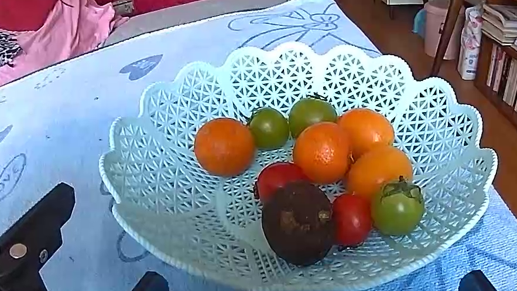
If you widened the canvas to add room next to the green tomato seen at (397, 206) on the side away from the dark round fruit seen at (296, 215), which edge would you extend, right or left?
right

A person stands opposite the camera, facing it. Is 'reach right from the green tomato seen at (397, 206)' the right advice for getting the dark round fruit seen at (296, 215)?
yes

